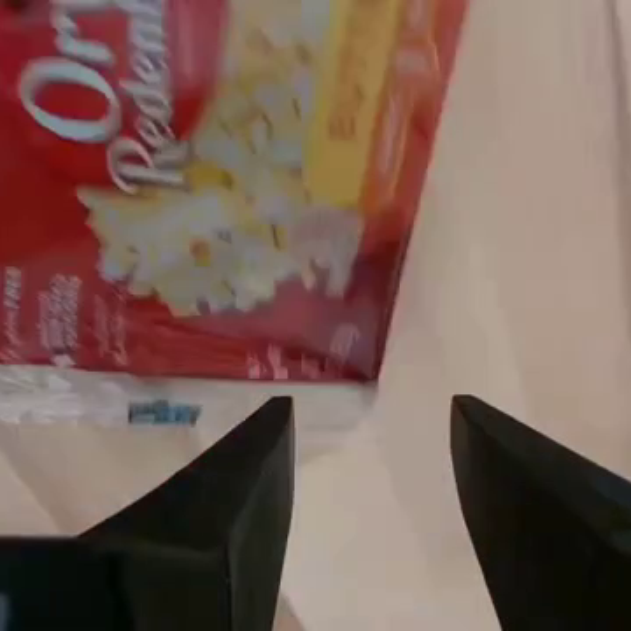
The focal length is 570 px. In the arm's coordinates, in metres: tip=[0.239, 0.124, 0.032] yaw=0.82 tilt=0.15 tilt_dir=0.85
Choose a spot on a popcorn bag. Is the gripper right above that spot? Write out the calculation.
Popcorn bag: at (179, 141)
Where the gripper would land: (356, 362)
Offset right in the picture ≈ -0.036 m
Offset up in the picture ≈ 0.049 m
Picture right, in the arm's axes = (cos(yaw), sin(yaw)) = (cos(0.82), sin(0.82)) = (0.682, 0.731)
Picture up, in the arm's axes = (-sin(yaw), cos(yaw)) = (-0.731, 0.682)
Move = offset right · picture right + offset up · picture up = -0.036 · (0.682, 0.731) + 0.049 · (-0.731, 0.682) = (-0.060, 0.007) m
Goal = tip + move = (0.239, 0.124) + (-0.060, 0.007) = (0.179, 0.131) m
Distance to move = √((-0.060)² + 0.007²) = 0.060 m
Lined up (within 0.02 m)? 0.060 ≥ 0.02, so no
